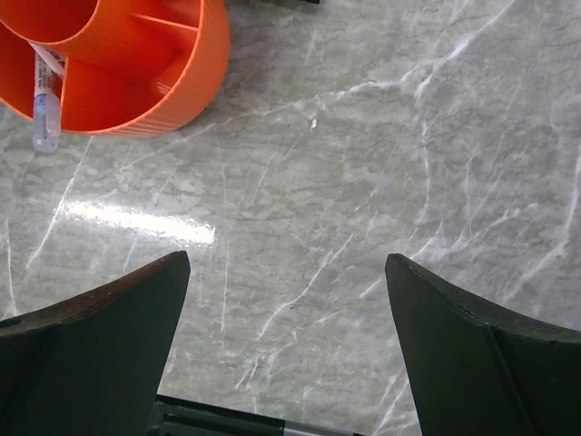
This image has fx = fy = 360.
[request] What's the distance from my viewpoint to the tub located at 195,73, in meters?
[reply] 0.21 m
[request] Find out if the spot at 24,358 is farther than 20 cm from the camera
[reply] no
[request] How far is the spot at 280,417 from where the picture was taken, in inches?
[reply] 14 in
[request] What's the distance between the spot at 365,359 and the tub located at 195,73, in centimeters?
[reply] 28 cm
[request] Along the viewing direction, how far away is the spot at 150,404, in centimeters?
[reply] 11 cm
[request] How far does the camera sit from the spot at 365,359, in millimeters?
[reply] 330 mm
